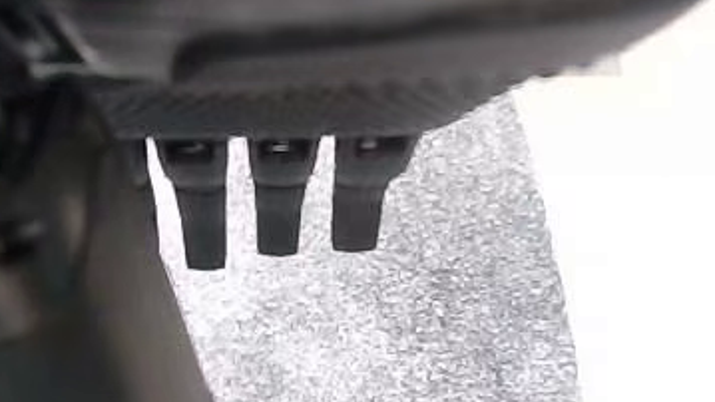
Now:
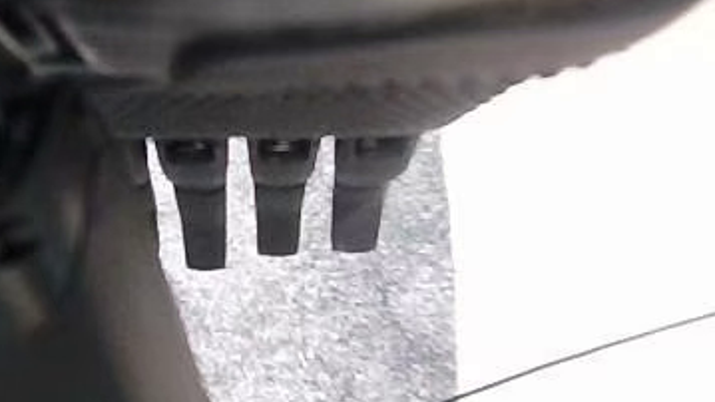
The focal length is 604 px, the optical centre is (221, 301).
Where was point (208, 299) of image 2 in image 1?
[317, 387]
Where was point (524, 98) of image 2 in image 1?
[634, 163]
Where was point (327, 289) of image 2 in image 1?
[437, 371]
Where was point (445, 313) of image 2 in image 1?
[567, 390]
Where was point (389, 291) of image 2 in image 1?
[503, 370]
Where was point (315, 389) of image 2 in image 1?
out of view
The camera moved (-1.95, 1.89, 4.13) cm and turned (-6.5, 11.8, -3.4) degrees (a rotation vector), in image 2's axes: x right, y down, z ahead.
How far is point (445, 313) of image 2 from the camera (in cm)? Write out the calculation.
In image 1: (567, 390)
Lens distortion: small
With the camera's turn undone = (567, 390) rotated by (6.5, -11.8, 3.4) degrees = (411, 331)
Parallax in x = 411 − 445 = -34 px
Pixels from centre = 411 − 221 = 190 px
Depth = (focal length × move right − pixels from centre × move ahead) ÷ parallax = (604 × (-1.95) − 190 × 4.13) ÷ (-34) = (-1177.8 − 784.7) ÷ (-34) = -1962.5 ÷ (-34) = 57.7 cm
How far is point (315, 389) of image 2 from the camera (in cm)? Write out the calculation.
In image 1: out of view, so can't triangulate
Depth by eye ≈ 53.2 cm
